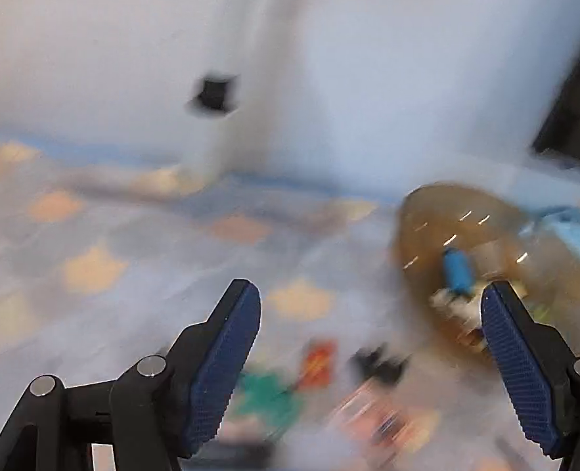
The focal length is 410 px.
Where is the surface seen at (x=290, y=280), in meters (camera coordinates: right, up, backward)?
(-0.001, -0.043, -0.380)

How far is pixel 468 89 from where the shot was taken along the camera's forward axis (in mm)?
428

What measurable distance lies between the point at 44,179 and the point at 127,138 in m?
0.118

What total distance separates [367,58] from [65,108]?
355 mm

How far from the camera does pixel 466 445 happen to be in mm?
279

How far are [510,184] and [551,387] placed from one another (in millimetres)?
554

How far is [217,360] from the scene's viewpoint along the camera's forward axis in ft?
0.295

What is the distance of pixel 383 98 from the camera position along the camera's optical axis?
0.433m

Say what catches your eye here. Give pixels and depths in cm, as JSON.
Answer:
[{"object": "patterned cloth", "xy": [63, 268], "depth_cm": 31.5}, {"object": "blue block", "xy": [456, 268], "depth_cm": 41.0}, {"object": "single amber bowl", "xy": [437, 216], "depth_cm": 41.5}]

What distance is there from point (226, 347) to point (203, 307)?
241 millimetres

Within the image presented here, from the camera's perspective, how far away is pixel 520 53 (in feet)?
1.288

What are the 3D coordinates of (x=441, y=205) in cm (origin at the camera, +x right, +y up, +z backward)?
(16.4, 3.0, -41.5)

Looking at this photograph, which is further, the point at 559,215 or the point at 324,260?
the point at 559,215

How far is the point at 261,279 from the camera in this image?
365mm

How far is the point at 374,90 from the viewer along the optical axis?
0.426 metres

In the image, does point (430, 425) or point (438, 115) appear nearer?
point (430, 425)

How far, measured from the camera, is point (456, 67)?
40.7 centimetres

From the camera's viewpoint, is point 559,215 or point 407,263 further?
point 559,215
